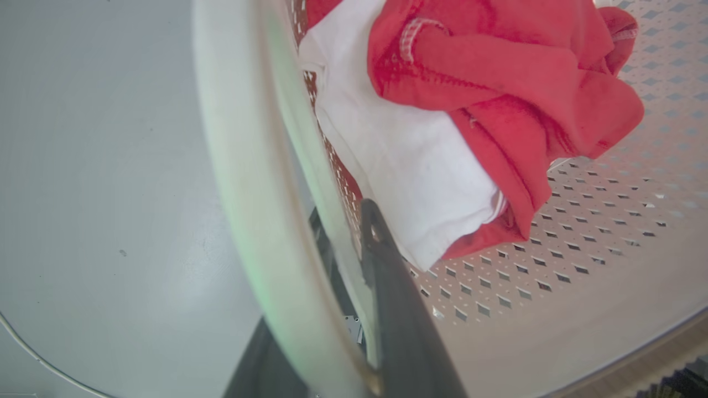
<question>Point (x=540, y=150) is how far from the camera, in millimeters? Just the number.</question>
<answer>151</answer>
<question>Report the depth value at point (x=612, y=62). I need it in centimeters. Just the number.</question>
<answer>17.9</answer>
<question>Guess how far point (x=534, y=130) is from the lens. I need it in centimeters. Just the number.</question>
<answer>14.6</answer>
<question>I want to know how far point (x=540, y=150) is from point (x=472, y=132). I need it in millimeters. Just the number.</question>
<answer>41</answer>
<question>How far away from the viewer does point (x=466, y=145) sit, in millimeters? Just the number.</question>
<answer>152</answer>
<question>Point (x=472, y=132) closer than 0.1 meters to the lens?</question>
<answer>Nope.</answer>
